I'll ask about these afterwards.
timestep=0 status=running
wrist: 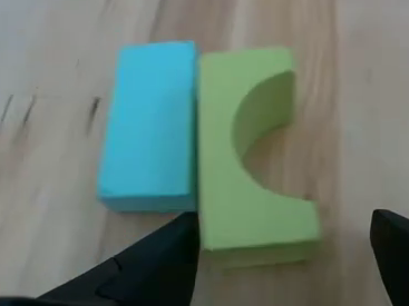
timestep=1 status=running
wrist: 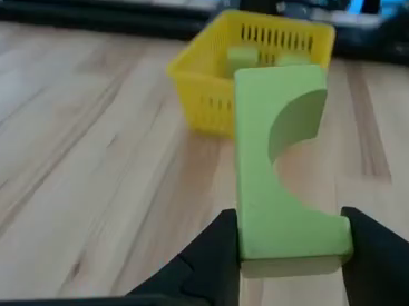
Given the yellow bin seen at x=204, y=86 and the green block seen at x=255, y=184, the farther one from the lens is the yellow bin.
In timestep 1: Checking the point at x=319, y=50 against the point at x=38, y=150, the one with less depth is the point at x=38, y=150.
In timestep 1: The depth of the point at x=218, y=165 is 273 mm.
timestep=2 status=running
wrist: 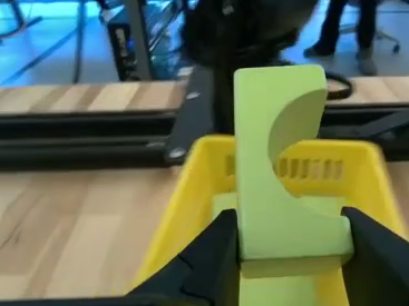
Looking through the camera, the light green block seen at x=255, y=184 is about 94 mm away.
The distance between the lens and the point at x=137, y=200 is 275 mm.
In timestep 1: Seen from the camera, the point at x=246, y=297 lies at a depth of 187 mm.
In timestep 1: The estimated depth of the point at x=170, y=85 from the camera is 372 mm.
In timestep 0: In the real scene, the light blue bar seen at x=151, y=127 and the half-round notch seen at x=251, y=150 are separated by 35 mm, point to point.
